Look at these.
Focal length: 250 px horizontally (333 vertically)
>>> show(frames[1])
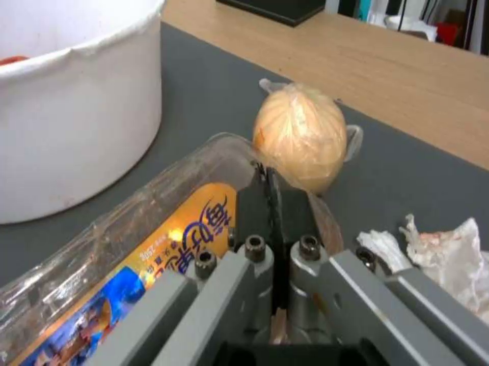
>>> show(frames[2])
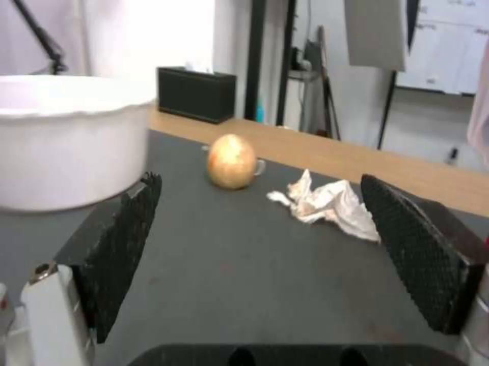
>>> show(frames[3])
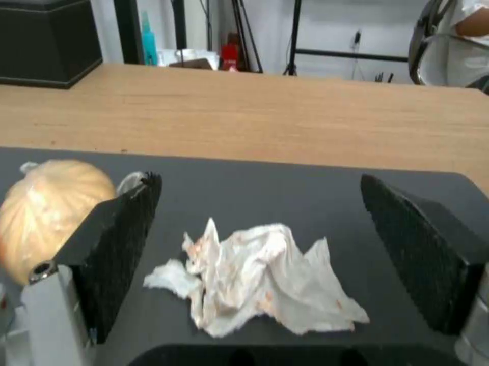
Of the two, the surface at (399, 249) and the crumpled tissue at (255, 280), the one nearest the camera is the surface at (399, 249).
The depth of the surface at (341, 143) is 35.1 centimeters.
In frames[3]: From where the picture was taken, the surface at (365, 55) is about 254.9 centimeters away.
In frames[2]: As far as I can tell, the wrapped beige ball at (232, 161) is 36.2 centimeters from the camera.
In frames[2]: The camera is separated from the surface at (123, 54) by 88.8 centimeters.
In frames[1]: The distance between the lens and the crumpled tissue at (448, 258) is 14.4 centimeters.
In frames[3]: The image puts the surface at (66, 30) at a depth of 41.2 centimeters.
